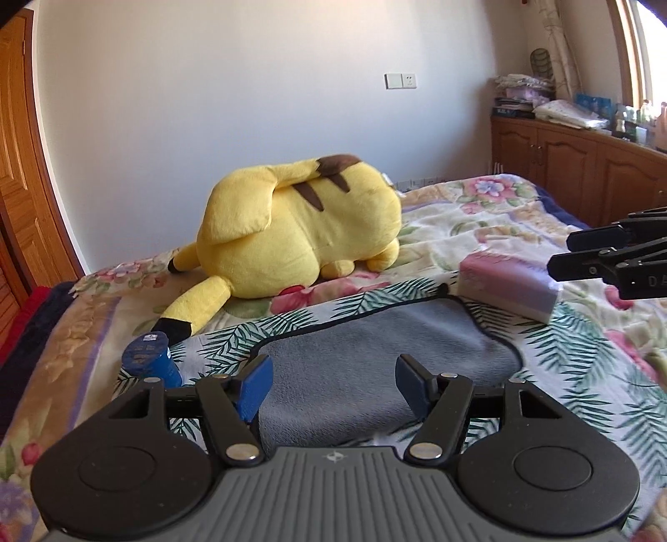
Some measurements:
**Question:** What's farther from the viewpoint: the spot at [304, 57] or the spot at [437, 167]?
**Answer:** Looks like the spot at [437, 167].

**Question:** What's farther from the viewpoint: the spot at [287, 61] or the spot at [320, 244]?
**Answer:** Looks like the spot at [287, 61].

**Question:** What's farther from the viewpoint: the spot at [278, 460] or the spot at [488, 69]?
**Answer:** Looks like the spot at [488, 69].

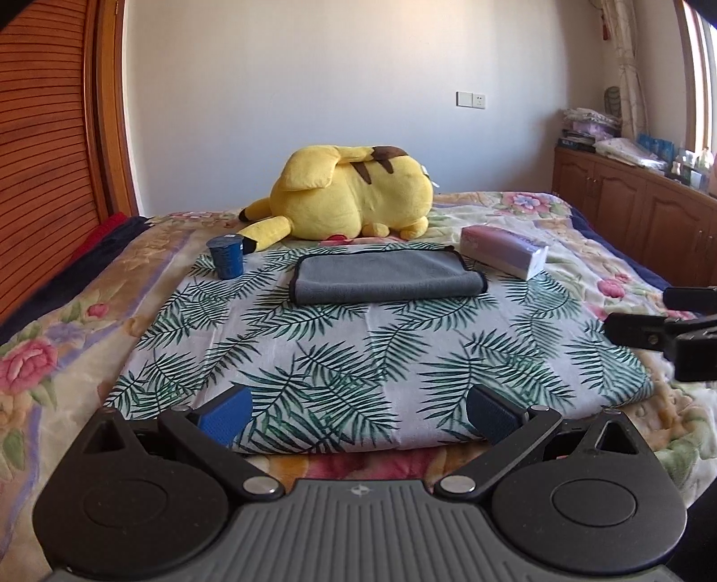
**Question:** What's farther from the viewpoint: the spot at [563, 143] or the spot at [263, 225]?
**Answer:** Looks like the spot at [563, 143].

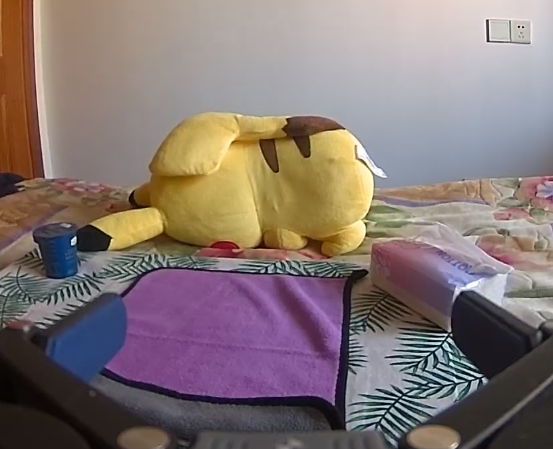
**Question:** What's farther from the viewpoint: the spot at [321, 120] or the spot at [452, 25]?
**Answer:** Looks like the spot at [452, 25].

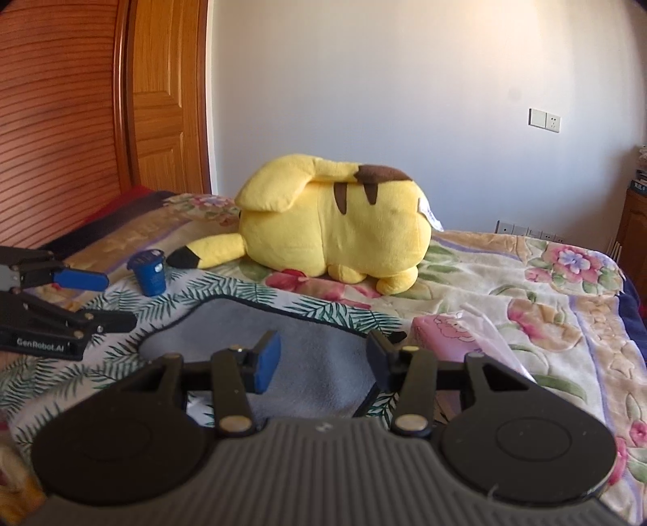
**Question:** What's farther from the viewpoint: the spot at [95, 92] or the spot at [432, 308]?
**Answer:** Looks like the spot at [95, 92].

